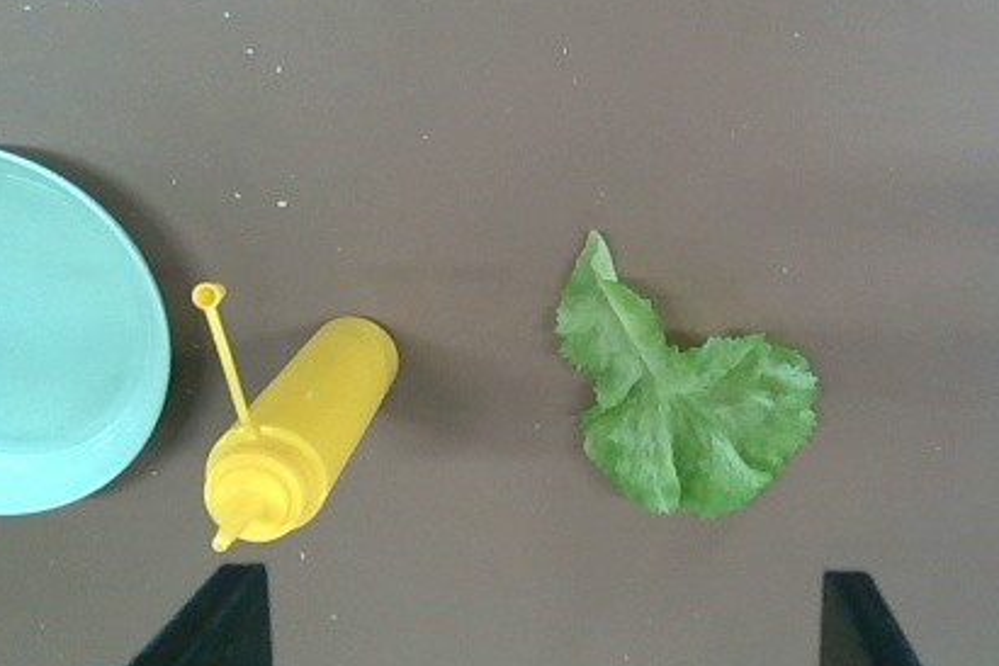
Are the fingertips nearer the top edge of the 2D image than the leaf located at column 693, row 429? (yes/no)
No.
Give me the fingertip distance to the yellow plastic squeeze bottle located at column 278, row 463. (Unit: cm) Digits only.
22.4
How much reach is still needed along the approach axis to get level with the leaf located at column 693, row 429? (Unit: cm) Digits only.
33.1
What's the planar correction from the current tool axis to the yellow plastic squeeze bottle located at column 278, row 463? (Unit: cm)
11.5 left, 4.3 down
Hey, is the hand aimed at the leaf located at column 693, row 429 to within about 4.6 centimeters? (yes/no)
No.
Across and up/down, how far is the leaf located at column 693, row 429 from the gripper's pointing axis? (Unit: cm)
5.5 right, 7.5 down
